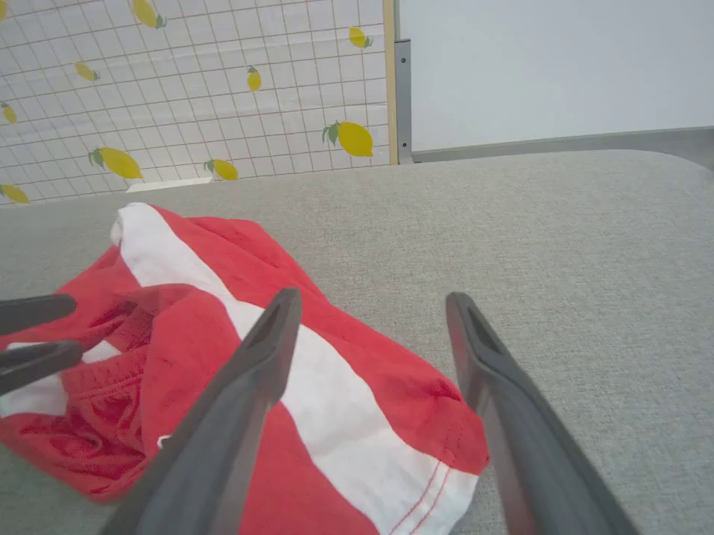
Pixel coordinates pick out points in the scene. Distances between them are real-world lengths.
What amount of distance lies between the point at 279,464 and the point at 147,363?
2.86 inches

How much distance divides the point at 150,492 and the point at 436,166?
385mm

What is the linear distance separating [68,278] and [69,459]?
0.600 ft

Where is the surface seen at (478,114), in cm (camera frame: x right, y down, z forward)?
(33.6, -42.2, 100.9)

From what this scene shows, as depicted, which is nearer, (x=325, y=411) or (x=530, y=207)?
(x=325, y=411)

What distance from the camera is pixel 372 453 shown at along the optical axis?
15.5 cm

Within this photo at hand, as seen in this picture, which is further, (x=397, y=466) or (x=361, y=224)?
(x=361, y=224)

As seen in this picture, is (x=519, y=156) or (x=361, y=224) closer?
(x=361, y=224)

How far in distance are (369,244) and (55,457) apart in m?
0.218

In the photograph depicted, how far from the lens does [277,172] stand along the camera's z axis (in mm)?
931

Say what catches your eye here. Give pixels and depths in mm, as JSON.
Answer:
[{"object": "white board", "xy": [589, 67], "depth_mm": 926}, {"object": "garment", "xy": [329, 386], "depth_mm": 171}, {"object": "lemon-patterned wall", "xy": [143, 96], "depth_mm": 813}]

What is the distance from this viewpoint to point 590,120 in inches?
40.08

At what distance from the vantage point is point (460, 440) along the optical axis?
15.4 cm

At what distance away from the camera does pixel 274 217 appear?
1.096ft

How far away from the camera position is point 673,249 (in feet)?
0.844

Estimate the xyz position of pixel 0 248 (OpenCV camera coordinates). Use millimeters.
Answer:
(-349, -19, 348)

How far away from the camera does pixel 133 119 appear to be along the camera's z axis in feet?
2.776

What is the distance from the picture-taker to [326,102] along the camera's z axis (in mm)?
823
